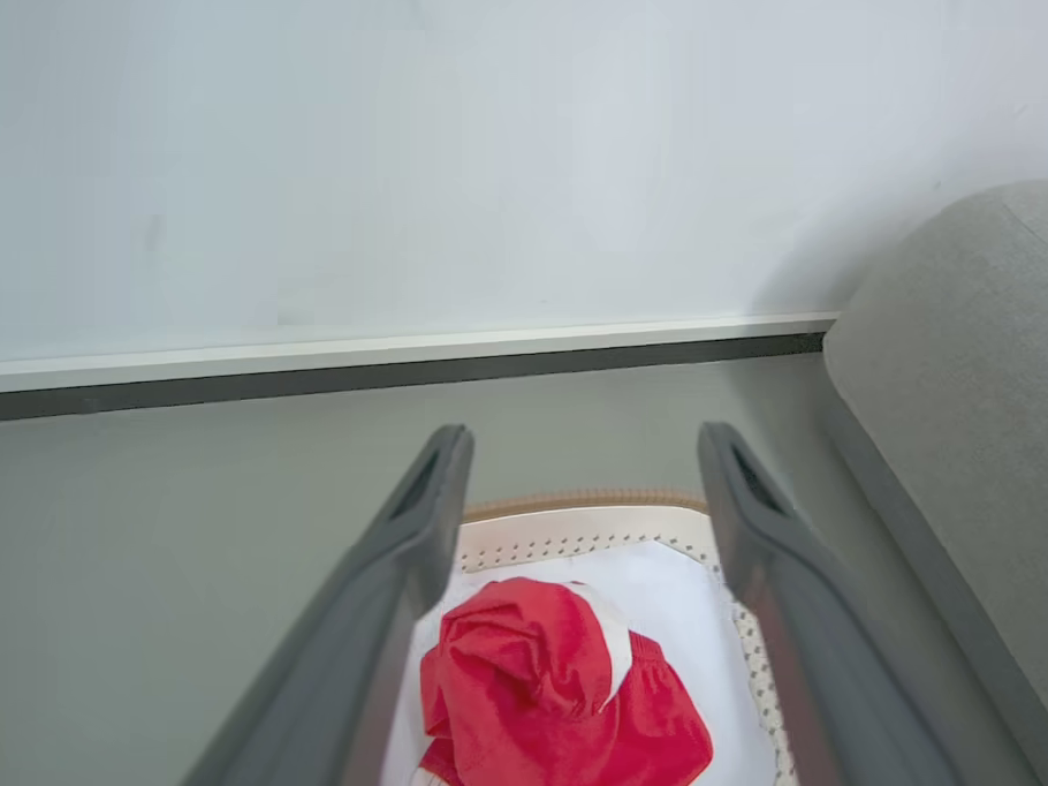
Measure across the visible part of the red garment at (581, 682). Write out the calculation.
True size: about 16.2 cm
Opposite edges: (420, 682), (681, 682)
Size in the image = 681 - 420 = 261 px
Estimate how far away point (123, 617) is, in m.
0.431
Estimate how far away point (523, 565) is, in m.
0.442
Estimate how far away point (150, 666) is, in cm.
41.3
